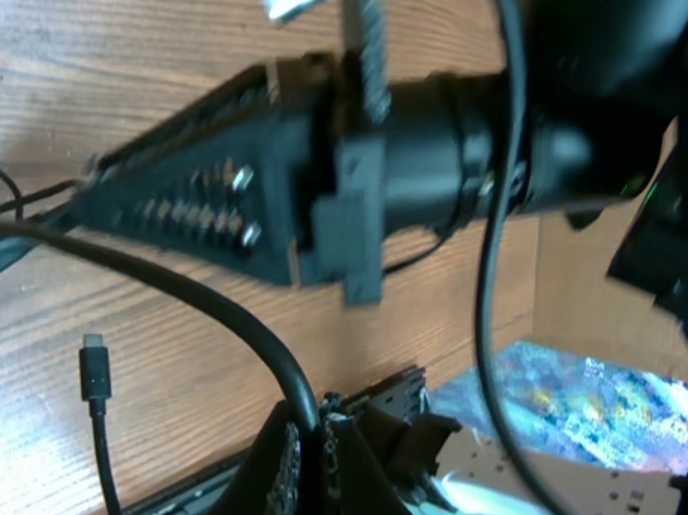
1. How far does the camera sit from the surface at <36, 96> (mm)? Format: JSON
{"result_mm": 322}
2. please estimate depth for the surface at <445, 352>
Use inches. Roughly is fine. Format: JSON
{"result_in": 30}
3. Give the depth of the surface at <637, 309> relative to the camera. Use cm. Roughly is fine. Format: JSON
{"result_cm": 88}
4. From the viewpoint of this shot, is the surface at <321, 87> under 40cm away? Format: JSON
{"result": true}
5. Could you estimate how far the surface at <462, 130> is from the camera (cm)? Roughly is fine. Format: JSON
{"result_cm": 17}
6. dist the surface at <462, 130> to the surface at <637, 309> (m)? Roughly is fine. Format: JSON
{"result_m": 0.86}
